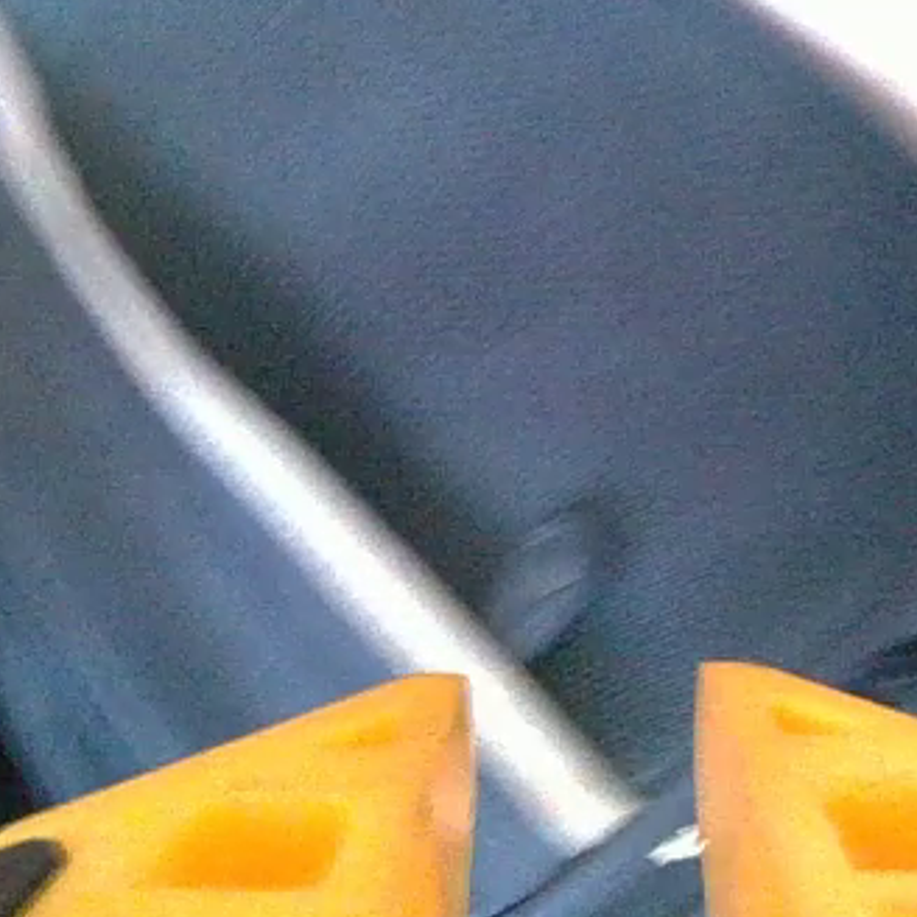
To center the backpack at (568, 191) on the tool axis, the gripper moves 1 mm left and 12 mm up.
